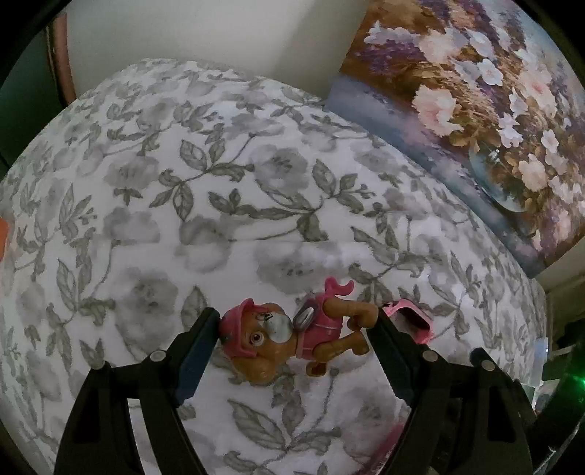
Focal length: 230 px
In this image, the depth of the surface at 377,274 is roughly 202mm.
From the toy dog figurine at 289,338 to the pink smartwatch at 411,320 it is 148mm.
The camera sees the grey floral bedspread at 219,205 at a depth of 196mm.
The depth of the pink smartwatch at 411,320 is 188mm.
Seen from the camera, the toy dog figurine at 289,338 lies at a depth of 102mm.
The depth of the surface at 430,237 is 240mm.
